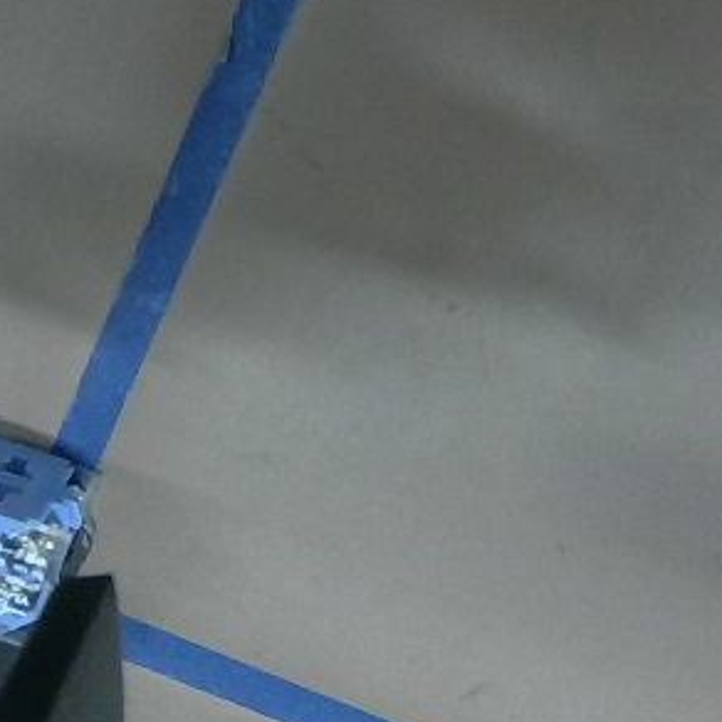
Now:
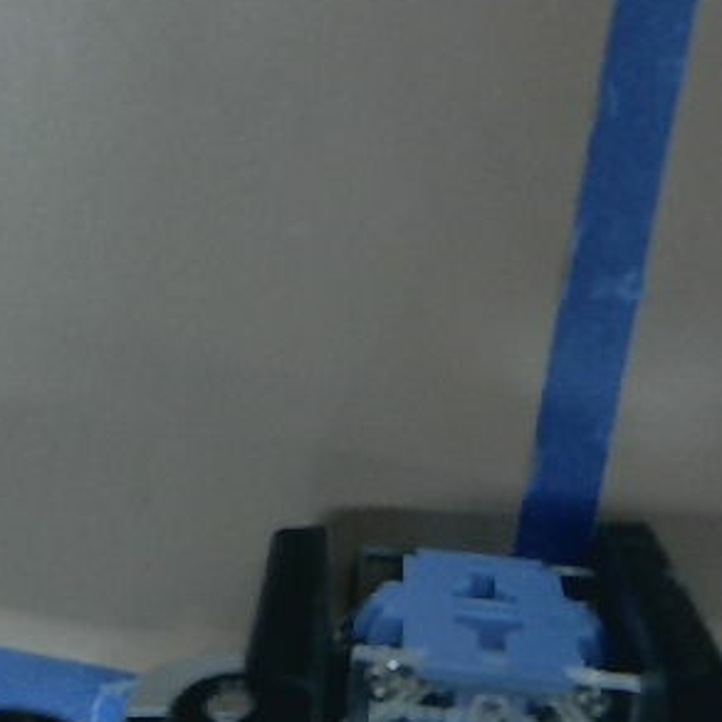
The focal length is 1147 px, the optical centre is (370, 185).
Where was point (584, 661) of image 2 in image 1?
[46, 519]
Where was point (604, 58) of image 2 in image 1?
[174, 157]
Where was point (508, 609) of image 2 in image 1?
[22, 481]
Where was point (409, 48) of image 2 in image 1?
[51, 116]
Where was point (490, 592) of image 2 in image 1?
[19, 469]
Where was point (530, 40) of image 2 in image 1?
[130, 133]
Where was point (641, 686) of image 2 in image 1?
[65, 544]
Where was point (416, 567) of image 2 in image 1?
out of view
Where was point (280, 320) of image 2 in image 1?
out of view
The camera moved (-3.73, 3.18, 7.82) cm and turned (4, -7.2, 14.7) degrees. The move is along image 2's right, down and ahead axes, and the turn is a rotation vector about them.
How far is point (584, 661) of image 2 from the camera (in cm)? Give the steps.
Same point in image 1: (46, 519)
Lens distortion: small
Without the rotation = (46, 519) rotated by (-4, 7.2, -14.7) degrees = (294, 652)
Disparity in x = 294 - 584 = -290 px
Pixels from centre = 294 - 370 = -76 px
Depth = (focal length * move right - pixels from centre * move ahead) / disparity = (1147 * (-3.73) - (-76) * 7.82) / (-290) = (-4278.31 - (-594.32)) / (-290) = -3683.99 / (-290) = 12.7 cm
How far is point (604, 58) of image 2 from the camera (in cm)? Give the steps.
Same point in image 1: (174, 157)
Lens distortion: small
Without the rotation = (174, 157) rotated by (-4, 7.2, -14.7) degrees = (328, 268)
Disparity in x = 328 - 604 = -276 px
Pixels from centre = 328 - 370 = -42 px
Depth = (focal length * move right - pixels from centre * move ahead) / disparity = (1147 * (-3.73) - (-42) * 7.82) / (-276) = (-4278.31 - (-328.44)) / (-276) = -3949.87 / (-276) = 14.3 cm
